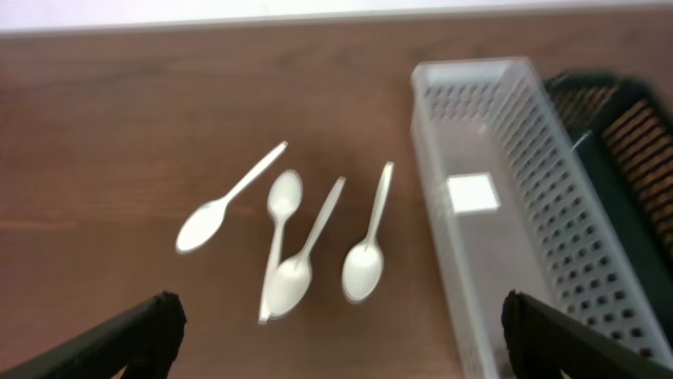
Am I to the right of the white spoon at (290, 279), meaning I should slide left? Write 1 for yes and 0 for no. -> 1
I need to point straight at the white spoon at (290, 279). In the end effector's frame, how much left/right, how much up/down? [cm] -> Move the gripper 4.8 cm to the left and 15.7 cm down.
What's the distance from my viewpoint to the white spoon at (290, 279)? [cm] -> I'd estimate 33.9 cm.
